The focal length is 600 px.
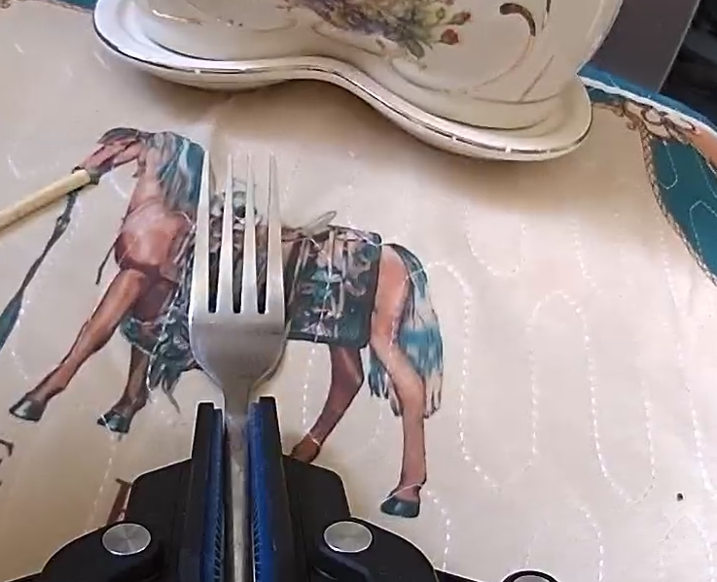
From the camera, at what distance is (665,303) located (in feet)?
0.590

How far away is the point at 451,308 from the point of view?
6.36 inches

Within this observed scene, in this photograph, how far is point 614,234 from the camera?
19.4 cm

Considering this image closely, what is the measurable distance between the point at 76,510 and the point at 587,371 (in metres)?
0.132

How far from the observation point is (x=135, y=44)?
0.596 feet

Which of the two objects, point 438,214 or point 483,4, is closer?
point 483,4

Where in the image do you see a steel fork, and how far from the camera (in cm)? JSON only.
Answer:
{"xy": [234, 306], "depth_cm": 13.7}

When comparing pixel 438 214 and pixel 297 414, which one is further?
pixel 438 214

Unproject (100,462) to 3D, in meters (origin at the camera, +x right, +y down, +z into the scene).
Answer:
(-0.054, 0.038, 0.116)

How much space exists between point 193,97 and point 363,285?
0.097 meters

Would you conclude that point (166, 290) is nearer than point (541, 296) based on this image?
Yes

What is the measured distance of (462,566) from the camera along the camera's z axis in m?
0.118

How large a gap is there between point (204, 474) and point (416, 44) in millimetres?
131

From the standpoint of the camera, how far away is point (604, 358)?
16.1 cm

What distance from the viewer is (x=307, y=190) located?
7.10 inches

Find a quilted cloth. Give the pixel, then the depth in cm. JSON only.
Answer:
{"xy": [579, 313], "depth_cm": 17.0}

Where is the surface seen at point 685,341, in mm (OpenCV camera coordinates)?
(106, 16, 171)

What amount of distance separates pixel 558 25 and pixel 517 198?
0.205ft

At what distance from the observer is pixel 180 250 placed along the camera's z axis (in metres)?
0.157
